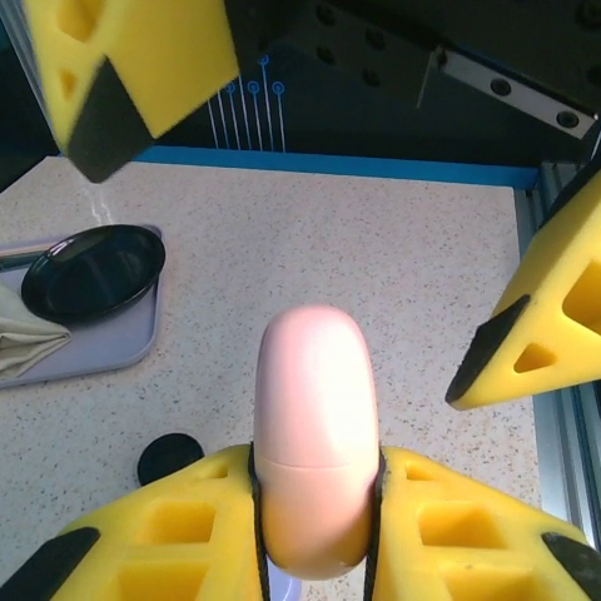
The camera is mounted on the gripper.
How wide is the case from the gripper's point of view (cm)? 2.0
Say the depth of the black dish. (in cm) 52.6
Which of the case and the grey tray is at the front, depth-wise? case
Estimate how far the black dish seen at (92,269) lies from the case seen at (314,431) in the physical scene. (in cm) 51.4
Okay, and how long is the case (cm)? 4.5
